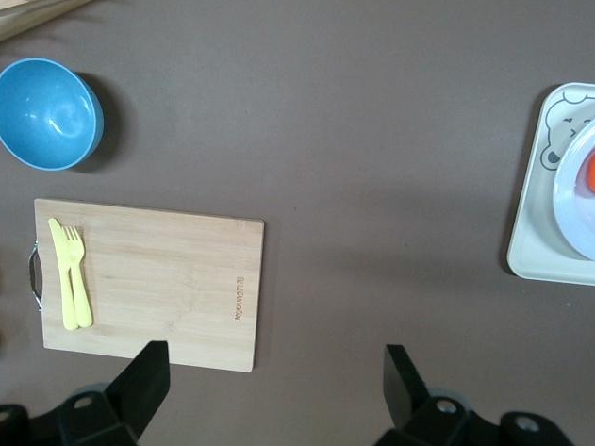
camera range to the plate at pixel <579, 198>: 50 cm
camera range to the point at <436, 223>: 52 cm
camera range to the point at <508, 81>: 47 cm
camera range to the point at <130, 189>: 52 cm
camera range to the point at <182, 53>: 48 cm
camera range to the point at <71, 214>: 52 cm
